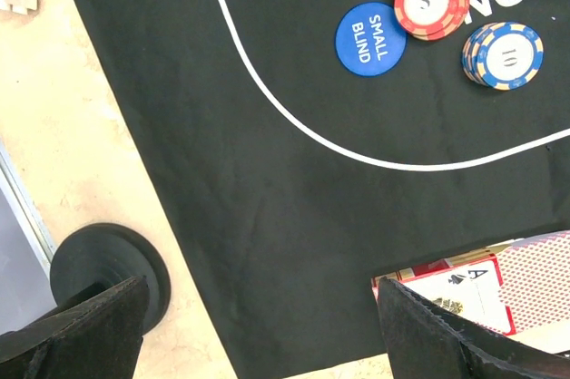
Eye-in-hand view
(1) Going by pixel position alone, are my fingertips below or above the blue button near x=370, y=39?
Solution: Below
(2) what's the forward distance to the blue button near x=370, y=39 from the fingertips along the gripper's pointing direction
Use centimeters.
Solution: 19.4 centimeters
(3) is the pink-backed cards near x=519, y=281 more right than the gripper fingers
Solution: Yep
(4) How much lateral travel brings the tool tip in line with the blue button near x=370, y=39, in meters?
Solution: Right 0.069 meters
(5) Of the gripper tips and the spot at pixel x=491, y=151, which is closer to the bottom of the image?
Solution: The gripper tips
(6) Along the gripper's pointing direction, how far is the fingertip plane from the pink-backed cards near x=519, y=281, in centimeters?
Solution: 7.2 centimeters
